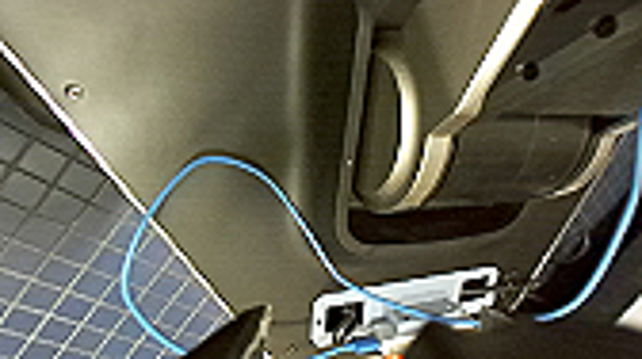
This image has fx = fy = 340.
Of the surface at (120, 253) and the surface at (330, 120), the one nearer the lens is the surface at (330, 120).
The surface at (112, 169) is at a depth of 22.6 centimeters.
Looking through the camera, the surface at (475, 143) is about 21.0 centimeters away.
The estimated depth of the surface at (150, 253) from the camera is 59.1 centimeters.
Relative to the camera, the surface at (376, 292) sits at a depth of 33.4 centimeters.
